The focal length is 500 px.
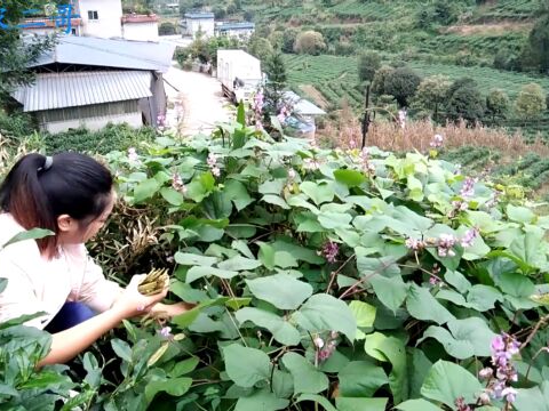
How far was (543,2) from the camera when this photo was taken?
36.6m

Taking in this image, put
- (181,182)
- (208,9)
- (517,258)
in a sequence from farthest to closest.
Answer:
(208,9) > (181,182) > (517,258)

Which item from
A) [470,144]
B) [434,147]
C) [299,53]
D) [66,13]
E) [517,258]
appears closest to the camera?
[517,258]

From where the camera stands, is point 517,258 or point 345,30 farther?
point 345,30

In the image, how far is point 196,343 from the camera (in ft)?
2.97

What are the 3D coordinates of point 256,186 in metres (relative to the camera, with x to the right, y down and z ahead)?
(-0.04, -0.05, 1.25)

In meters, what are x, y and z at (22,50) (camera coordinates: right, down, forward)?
(-4.48, -2.76, 8.76)

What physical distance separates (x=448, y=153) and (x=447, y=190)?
16.0 metres

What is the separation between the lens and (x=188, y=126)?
1.89 m

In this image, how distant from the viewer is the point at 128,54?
15410 millimetres

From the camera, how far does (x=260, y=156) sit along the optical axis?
4.34 feet

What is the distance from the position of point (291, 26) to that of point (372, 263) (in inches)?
2090

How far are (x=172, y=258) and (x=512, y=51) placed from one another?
39.6 m

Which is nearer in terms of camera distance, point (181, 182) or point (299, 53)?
point (181, 182)

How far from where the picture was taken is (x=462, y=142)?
674 inches

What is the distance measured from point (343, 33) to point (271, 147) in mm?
47797

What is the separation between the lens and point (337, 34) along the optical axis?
45679 mm

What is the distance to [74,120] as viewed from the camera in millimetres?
13107

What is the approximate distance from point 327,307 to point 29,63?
10.0 m

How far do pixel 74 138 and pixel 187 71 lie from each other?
16824 mm

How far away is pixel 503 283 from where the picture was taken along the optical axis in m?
0.91

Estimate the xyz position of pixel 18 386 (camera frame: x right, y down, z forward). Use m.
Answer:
(-0.27, 0.19, 0.51)

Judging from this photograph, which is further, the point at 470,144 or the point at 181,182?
the point at 470,144
